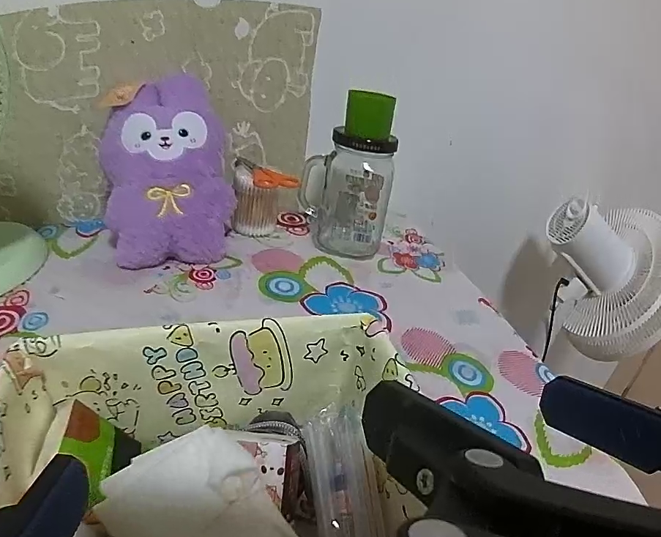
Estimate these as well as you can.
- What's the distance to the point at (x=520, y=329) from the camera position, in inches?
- ~37.2 in
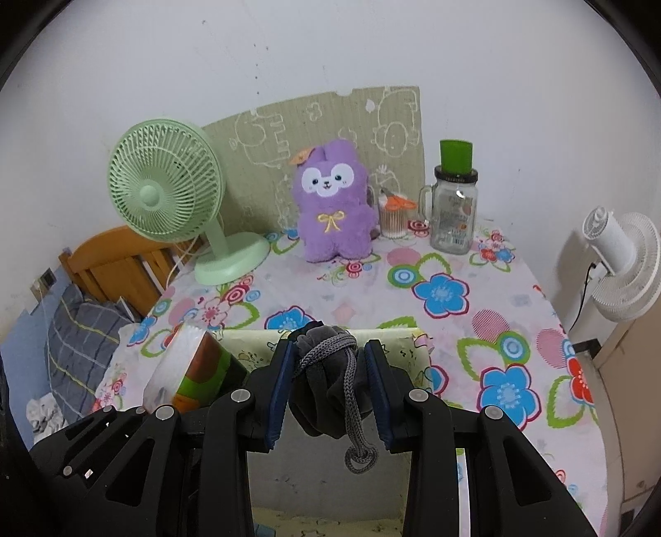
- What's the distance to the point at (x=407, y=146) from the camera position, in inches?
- ~16.7 in
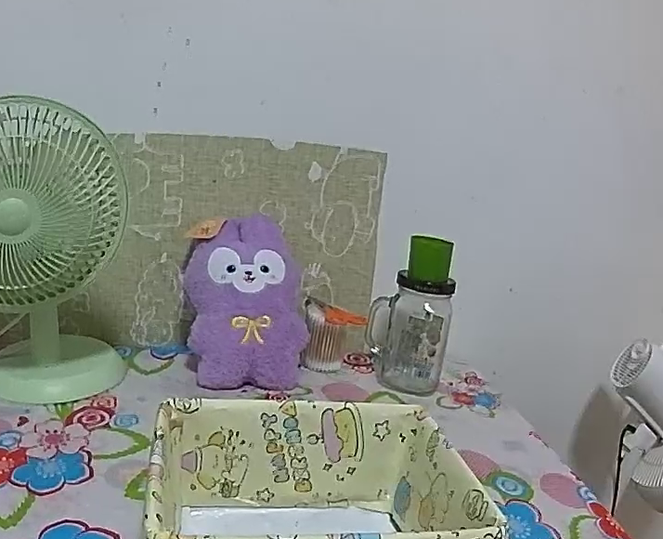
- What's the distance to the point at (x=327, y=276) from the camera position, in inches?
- ~31.0 in
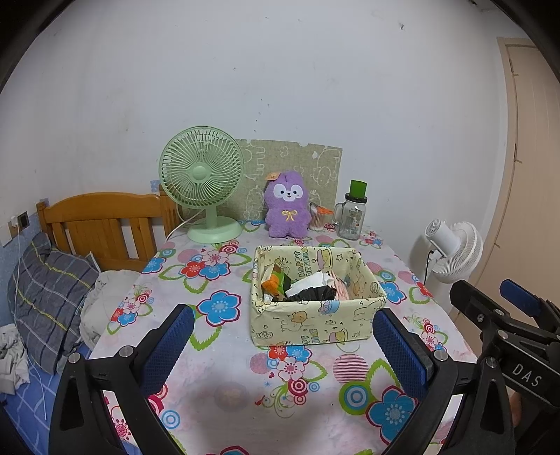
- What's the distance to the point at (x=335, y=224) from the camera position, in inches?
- ~30.7 in
